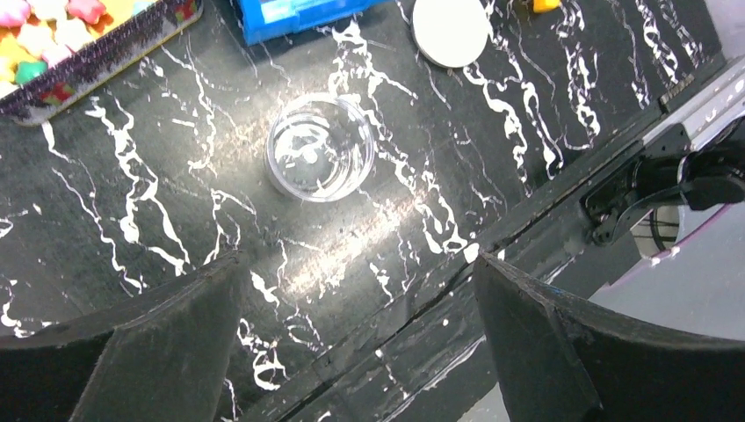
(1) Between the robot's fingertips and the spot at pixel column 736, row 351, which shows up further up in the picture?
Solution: The robot's fingertips
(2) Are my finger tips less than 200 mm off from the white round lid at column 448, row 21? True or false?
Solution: False
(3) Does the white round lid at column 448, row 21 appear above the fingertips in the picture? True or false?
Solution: True
